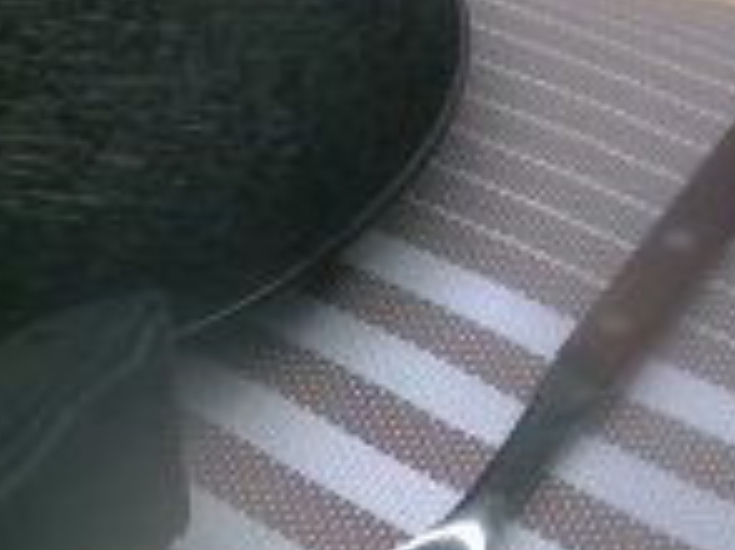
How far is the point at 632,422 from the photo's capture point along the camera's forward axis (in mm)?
195

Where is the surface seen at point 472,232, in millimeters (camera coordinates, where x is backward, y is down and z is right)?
(-234, -9, 23)

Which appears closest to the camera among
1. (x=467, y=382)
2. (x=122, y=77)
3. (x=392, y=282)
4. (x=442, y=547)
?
(x=442, y=547)

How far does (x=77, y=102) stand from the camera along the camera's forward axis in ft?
0.87

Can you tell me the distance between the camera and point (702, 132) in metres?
0.25

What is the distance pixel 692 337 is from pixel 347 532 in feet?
0.25

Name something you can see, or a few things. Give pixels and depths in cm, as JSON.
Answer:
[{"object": "fork", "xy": [567, 392], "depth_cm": 20.0}]

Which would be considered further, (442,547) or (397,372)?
(397,372)

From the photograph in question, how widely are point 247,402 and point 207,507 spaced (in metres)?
0.02

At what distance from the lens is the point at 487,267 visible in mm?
226

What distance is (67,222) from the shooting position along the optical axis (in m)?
0.23

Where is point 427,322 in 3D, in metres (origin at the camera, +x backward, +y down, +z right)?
(-0.217, 0.009, 0.013)

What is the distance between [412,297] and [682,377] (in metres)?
0.06

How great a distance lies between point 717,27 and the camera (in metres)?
0.29

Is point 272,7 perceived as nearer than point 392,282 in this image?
No

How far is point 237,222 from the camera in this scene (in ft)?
0.73

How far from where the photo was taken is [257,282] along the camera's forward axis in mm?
198

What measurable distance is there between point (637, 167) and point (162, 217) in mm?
104
